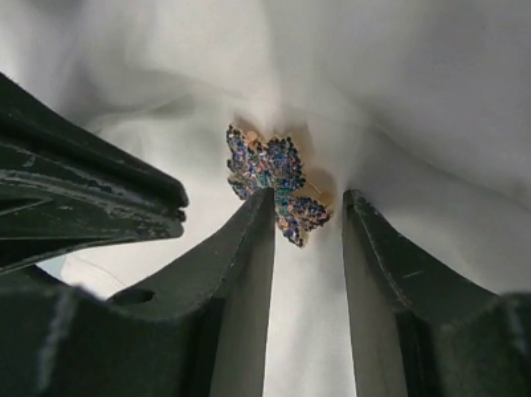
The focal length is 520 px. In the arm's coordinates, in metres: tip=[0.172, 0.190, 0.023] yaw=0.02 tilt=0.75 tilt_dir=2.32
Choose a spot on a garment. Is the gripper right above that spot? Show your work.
Garment: pixel (483, 5)
Where the gripper would land: (315, 194)
Error right in the picture ≈ 0.044 m
Error up in the picture ≈ 0.056 m
Picture right, in the arm's axes = (cos(yaw), sin(yaw)) = (cos(0.02), sin(0.02)) = (1.000, 0.020)
Picture up, in the arm's axes = (-sin(yaw), cos(yaw)) = (-0.020, 1.000)
Move = error right × picture right + error up × picture up = 0.044 × (1.000, 0.020) + 0.056 × (-0.020, 1.000) = (0.043, 0.057) m
New position = tip + move = (0.172, 0.190) + (0.043, 0.057) = (0.215, 0.247) m
Length of the move = √(0.043² + 0.057²) = 0.071 m
Lined up (within 0.02 m)? 0.071 ≥ 0.02, so no
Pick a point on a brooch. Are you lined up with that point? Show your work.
Brooch: pixel (260, 163)
Where the gripper would land: (315, 194)
Error right in the picture ≈ -0.020 m
Error up in the picture ≈ 0.005 m
Picture right, in the arm's axes = (cos(yaw), sin(yaw)) = (cos(0.02), sin(0.02)) = (1.000, 0.020)
Picture up, in the arm's axes = (-sin(yaw), cos(yaw)) = (-0.020, 1.000)
Move = error right × picture right + error up × picture up = -0.020 × (1.000, 0.020) + 0.005 × (-0.020, 1.000) = (-0.020, 0.005) m
New position = tip + move = (0.172, 0.190) + (-0.020, 0.005) = (0.152, 0.195) m
Length of the move = √((-0.020)² + 0.005²) = 0.021 m
Lined up (within 0.02 m)? 0.021 ≥ 0.02, so no
